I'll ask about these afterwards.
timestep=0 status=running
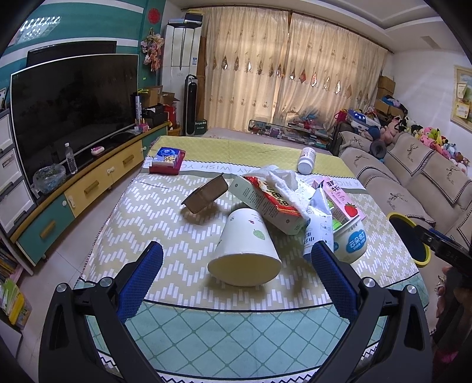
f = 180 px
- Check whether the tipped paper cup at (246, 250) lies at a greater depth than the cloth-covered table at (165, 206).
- No.
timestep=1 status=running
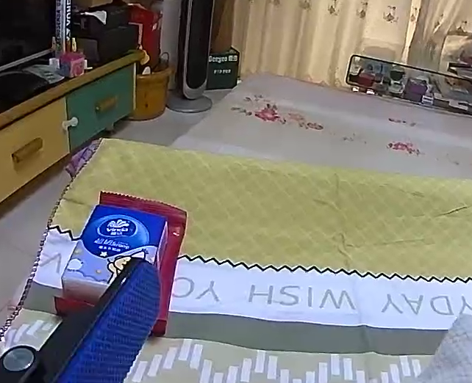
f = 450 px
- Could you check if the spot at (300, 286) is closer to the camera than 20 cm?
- No.
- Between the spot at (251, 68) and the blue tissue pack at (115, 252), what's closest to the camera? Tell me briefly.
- The blue tissue pack at (115, 252), by the look of it.
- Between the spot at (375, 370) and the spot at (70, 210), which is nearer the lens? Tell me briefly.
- The spot at (375, 370) is the nearer one.
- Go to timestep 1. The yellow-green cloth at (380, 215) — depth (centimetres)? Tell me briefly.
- The camera is 35.3 cm from the yellow-green cloth at (380, 215).
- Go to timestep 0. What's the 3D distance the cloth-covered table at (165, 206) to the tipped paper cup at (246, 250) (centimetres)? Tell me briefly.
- 18.5 cm or so.
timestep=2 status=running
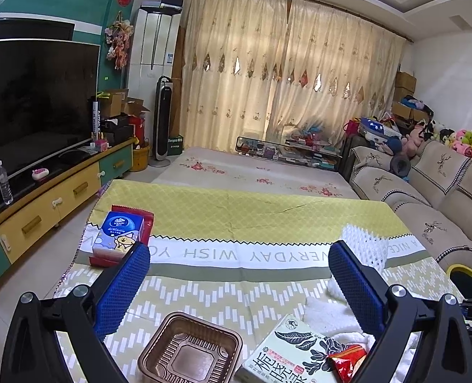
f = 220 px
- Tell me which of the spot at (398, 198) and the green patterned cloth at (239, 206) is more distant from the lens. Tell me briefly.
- The spot at (398, 198) is farther.
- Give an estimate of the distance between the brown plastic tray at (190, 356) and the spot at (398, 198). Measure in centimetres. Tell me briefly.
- approx 169.6 cm
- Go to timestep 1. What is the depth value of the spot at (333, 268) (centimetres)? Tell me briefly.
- Depth: 31.2 cm.
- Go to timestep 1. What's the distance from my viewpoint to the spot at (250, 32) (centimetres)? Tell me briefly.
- It's roughly 276.2 cm from the lens.
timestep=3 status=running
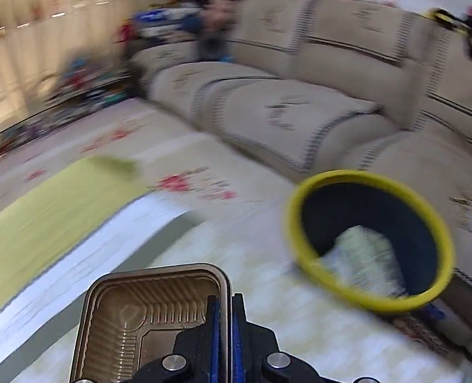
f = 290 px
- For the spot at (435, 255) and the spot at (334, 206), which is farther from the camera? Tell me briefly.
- Farther: the spot at (334, 206)
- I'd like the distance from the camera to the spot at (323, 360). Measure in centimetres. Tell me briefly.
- Its depth is about 16.2 cm.
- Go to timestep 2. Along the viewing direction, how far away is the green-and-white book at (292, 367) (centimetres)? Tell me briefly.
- Maybe 12.9 cm.
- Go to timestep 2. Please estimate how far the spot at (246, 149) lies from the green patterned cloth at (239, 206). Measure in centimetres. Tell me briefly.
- Around 227.7 cm, point to point.
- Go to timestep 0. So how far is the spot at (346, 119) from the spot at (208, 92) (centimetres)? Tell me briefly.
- Best guess: 216.7 cm.
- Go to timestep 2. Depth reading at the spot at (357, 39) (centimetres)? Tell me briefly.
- It's about 200.1 cm away.
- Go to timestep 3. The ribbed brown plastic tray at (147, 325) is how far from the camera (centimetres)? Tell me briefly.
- Around 12.0 cm.
